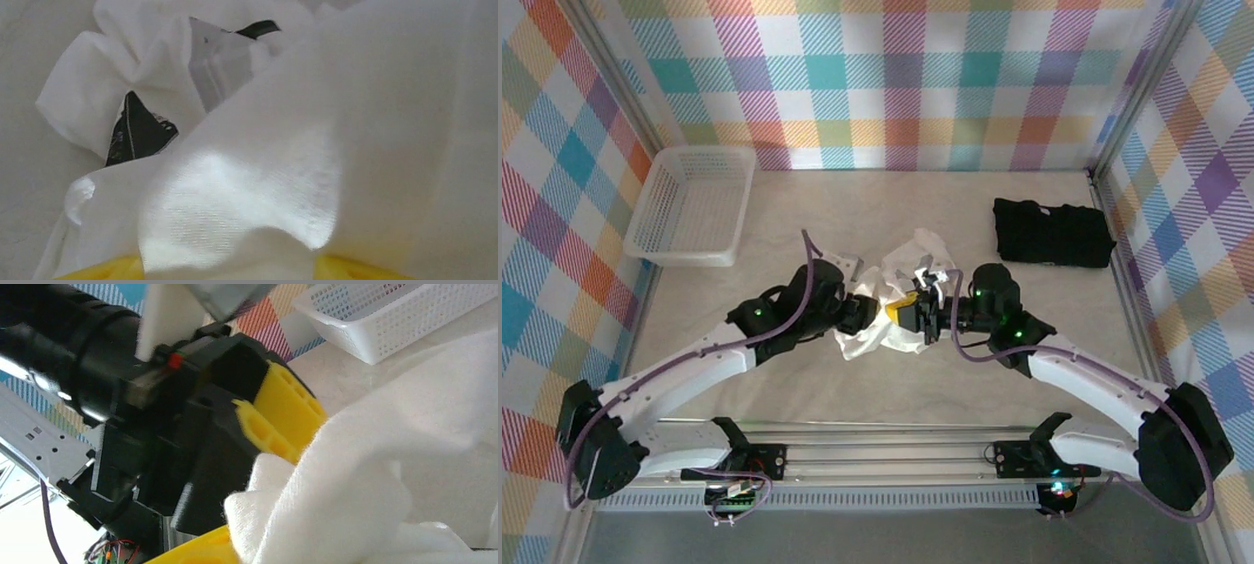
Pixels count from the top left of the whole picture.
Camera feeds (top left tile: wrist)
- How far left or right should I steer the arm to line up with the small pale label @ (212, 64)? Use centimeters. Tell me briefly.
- Best guess: 0.9 centimetres to the left.
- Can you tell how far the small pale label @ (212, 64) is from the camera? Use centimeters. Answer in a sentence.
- I'd estimate 25.0 centimetres.
